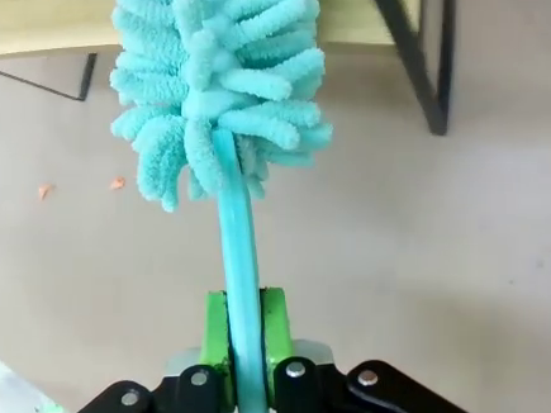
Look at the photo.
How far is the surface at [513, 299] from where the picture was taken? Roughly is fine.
29 cm

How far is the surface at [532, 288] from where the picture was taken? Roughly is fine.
28 cm

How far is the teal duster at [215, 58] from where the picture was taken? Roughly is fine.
13 cm

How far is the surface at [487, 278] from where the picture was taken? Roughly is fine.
30 cm

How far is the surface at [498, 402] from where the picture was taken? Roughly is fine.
28 cm

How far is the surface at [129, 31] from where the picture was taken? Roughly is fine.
13 cm

